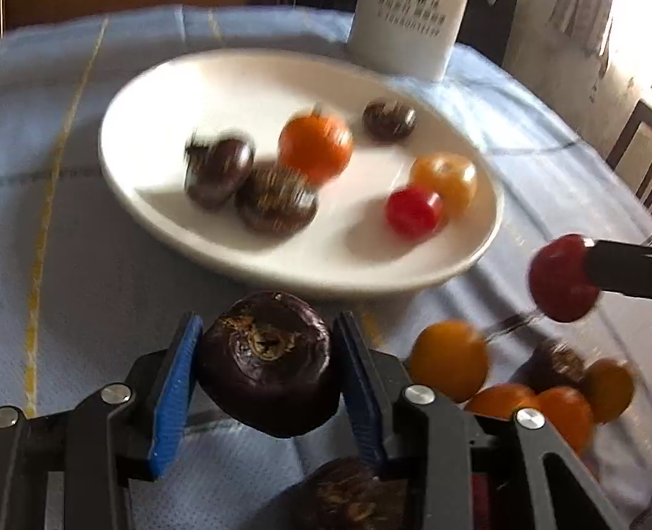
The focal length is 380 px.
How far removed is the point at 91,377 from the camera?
131 mm

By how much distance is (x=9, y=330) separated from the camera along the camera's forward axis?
0.128 meters

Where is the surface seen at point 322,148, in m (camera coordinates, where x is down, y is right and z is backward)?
(-0.066, -0.001, -0.210)

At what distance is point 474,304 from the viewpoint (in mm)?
210

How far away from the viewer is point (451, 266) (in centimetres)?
16.8

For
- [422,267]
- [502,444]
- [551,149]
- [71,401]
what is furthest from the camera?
[551,149]

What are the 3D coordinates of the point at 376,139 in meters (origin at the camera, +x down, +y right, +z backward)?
(-0.096, 0.041, -0.285)

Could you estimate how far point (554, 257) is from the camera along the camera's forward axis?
14.3cm

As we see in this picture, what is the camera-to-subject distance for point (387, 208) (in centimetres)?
20.8

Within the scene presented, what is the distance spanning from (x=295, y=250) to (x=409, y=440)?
0.423ft

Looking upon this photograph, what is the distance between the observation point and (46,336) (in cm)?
13.4

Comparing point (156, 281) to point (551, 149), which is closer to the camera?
point (156, 281)

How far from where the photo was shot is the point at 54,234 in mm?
168

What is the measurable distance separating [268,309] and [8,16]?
1175mm

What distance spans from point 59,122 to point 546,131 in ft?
1.803

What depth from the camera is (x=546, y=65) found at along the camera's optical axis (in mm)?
1236

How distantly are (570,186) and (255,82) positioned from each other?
345 millimetres

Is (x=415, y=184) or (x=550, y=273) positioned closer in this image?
(x=550, y=273)

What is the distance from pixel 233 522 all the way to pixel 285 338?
76 mm

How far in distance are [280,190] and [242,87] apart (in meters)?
0.158

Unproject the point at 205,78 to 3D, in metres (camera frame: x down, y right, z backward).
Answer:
(-0.147, -0.092, -0.264)

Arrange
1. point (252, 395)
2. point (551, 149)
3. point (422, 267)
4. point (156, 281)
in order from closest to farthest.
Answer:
point (252, 395)
point (156, 281)
point (422, 267)
point (551, 149)

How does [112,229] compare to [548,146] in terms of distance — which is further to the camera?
[548,146]
